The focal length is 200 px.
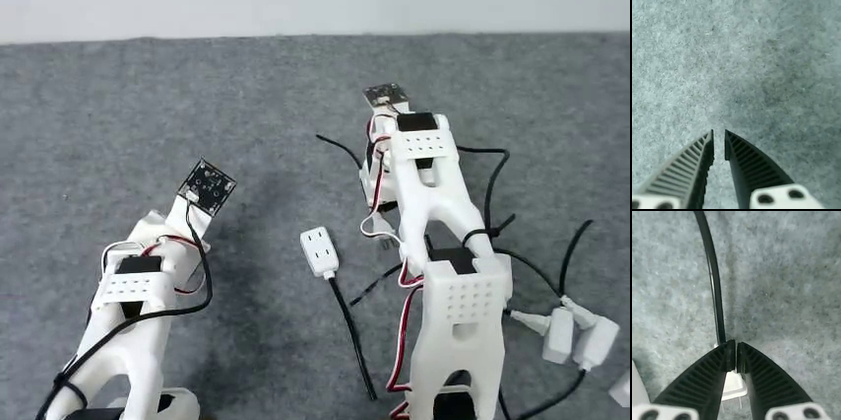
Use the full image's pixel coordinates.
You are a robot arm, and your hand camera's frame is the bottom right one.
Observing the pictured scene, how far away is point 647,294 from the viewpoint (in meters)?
0.123

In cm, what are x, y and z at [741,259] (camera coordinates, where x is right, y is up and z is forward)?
(0.3, 3.2, 11.1)

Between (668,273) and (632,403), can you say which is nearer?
(668,273)

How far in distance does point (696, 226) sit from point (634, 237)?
0.114ft

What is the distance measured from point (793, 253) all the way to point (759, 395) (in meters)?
0.076

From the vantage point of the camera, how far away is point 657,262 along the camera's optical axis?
0.115 meters

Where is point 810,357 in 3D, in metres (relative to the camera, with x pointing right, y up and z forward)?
(0.051, -0.029, 0.134)

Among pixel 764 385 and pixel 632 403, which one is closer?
pixel 764 385

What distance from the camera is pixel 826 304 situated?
0.389ft

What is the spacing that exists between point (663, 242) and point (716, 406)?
0.293ft

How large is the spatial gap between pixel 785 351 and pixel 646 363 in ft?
0.319

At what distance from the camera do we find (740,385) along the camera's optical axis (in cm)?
14.6

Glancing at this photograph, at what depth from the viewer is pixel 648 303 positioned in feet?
0.411

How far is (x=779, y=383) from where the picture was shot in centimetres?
9.1

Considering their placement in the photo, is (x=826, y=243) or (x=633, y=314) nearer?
(x=826, y=243)

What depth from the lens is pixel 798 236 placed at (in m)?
0.105

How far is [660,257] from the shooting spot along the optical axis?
0.114 metres

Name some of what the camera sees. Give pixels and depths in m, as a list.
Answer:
- white plug (733, 385): 0.146 m
